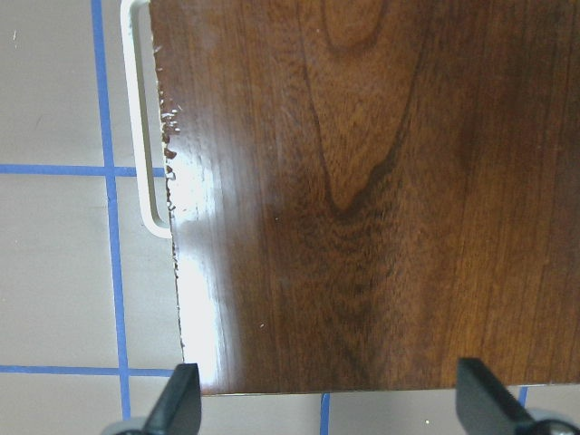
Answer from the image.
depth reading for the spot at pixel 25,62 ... 42 centimetres
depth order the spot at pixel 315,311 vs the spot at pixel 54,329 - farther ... The spot at pixel 54,329
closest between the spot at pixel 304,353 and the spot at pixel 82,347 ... The spot at pixel 304,353
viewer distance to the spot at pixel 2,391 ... 51 centimetres
